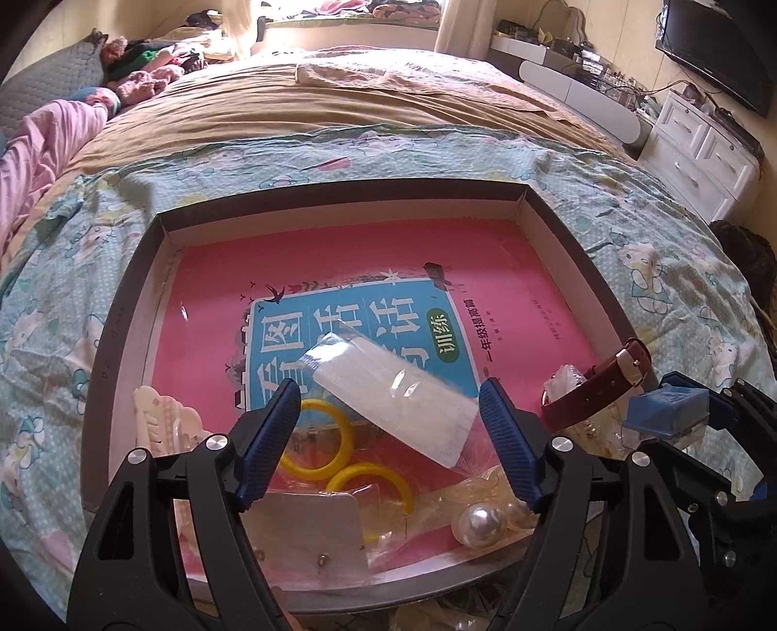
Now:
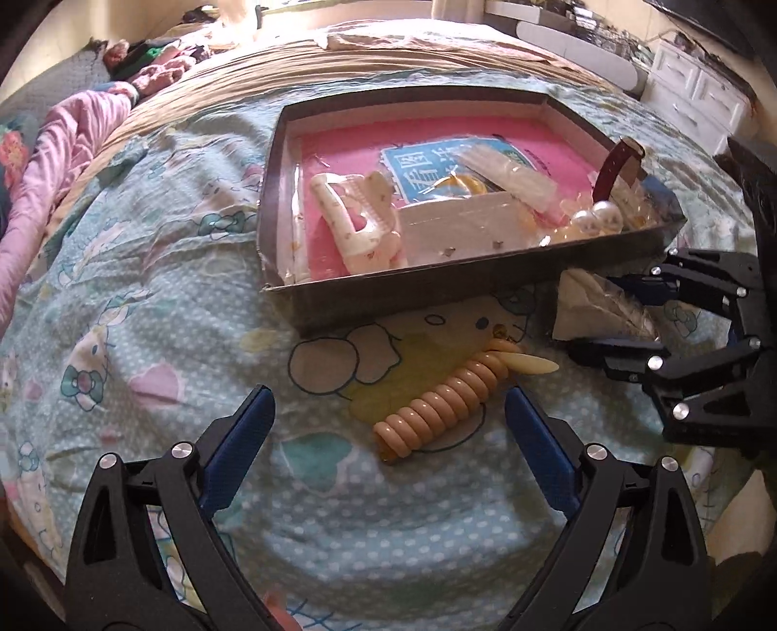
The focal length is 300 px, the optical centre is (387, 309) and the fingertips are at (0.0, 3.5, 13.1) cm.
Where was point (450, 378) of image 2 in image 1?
out of view
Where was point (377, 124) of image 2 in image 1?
[281, 236]
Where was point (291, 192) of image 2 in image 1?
[140, 367]
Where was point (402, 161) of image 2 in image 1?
[267, 335]
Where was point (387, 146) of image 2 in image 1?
[263, 294]
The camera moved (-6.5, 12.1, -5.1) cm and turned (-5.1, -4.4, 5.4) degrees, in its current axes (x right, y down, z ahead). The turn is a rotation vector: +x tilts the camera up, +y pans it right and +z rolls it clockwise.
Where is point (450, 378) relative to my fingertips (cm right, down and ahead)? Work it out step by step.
Same point in image 1: out of view, so can't triangulate
Estimated depth ≈ 11.7 cm
Right of the camera = (x − centre x) × depth ÷ focal length = (450 − 387) × 11.7 ÷ 300 = 2.5 cm
Down from the camera = (y − centre y) × depth ÷ focal length = (378 − 309) × 11.7 ÷ 300 = 2.7 cm
From the fingertips = (right, down, depth) − fingertips = (2.5, 2.7, 11.7) − (0.0, 3.5, 13.1) = (2.5, -0.8, -1.4) cm
If I closed now, would that point be between the fingertips? maybe
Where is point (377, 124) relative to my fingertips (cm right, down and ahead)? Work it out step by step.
Same point in image 1: (281, 236)
Lens distortion: too large to triangulate
Estimated depth ≈ 25.3 cm
Right of the camera ≈ -1.0 cm
Down from the camera ≈ -18.1 cm
From the fingertips = (right, down, depth) − fingertips = (-1.0, -18.1, 25.3) − (0.0, 3.5, 13.1) = (-1.0, -21.6, 12.2) cm
If I closed now, would that point be between the fingertips? no
